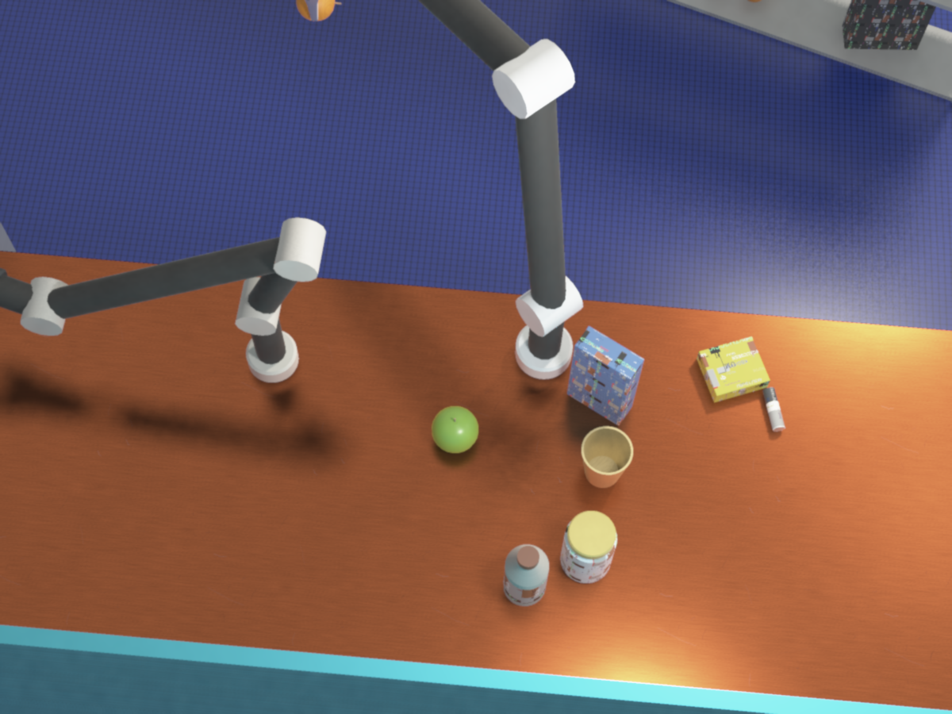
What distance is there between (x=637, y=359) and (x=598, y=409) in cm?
16.7

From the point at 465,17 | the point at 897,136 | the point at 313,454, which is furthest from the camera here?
the point at 897,136

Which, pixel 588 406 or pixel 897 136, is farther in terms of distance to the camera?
pixel 897 136

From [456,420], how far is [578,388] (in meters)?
0.191

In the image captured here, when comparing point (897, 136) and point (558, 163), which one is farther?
point (897, 136)

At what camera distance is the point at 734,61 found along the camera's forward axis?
3.444 metres

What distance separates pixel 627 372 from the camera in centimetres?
222.2

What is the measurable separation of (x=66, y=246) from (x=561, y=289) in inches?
55.57

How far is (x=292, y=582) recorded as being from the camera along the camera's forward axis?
89.48 inches

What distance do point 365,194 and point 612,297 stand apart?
0.557 m

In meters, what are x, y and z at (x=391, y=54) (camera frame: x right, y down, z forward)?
(-0.183, -0.654, 3.442)

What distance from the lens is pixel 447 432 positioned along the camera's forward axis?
2307 mm

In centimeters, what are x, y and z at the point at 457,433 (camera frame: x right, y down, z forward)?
(-2.7, 11.1, 230.6)

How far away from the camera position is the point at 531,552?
2.150 m

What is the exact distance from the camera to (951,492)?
2340 millimetres

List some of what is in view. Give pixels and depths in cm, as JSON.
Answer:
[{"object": "cup", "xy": [605, 455], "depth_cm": 235.2}, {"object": "battery", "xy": [773, 409], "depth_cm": 237.2}]

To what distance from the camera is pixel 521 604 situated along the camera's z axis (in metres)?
2.258

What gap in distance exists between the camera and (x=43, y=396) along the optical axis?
7.834 feet
